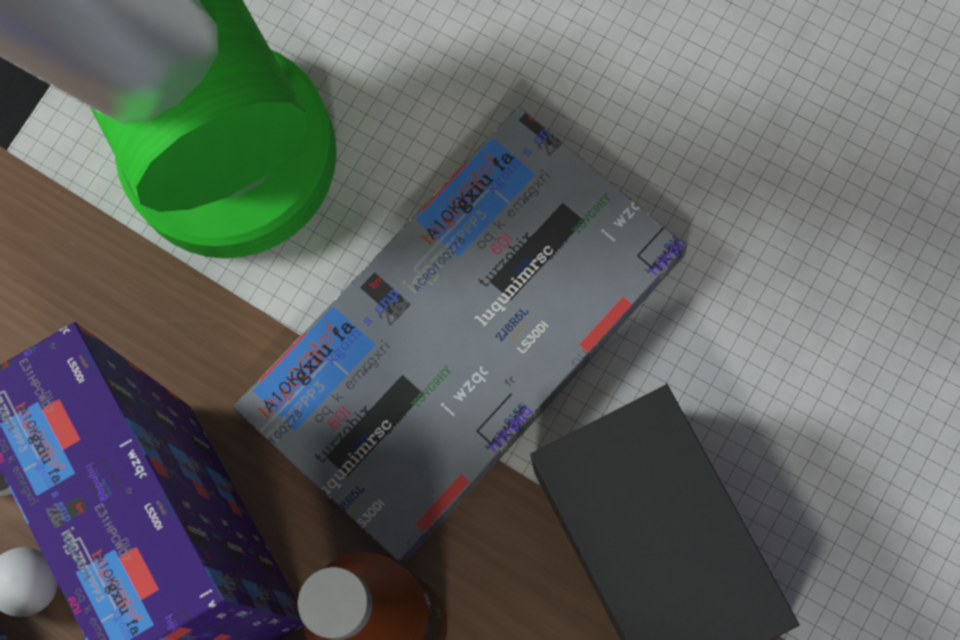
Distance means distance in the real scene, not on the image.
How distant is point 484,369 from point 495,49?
0.21 m

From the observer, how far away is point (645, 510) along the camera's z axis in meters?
0.81

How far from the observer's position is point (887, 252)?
91.6cm

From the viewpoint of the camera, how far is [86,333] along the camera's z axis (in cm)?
72.2

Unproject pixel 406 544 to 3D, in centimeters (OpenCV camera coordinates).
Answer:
(-4.2, 12.8, 86.9)

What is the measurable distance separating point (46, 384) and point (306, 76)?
12.06 inches

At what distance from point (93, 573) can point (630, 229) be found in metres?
0.38

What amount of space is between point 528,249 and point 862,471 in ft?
0.77

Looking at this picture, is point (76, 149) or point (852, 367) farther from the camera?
point (76, 149)

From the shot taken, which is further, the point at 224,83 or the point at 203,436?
the point at 203,436

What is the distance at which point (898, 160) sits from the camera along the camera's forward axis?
929 mm

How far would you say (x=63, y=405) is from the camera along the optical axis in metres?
0.70

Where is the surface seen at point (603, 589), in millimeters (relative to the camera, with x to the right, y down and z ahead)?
(65, 143, 804)

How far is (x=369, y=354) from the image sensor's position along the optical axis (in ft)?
2.94

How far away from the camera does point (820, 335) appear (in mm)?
906

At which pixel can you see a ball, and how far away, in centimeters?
[25, 582], 86.4 centimeters

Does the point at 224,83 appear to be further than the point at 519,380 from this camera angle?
No

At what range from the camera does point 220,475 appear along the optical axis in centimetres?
87.7
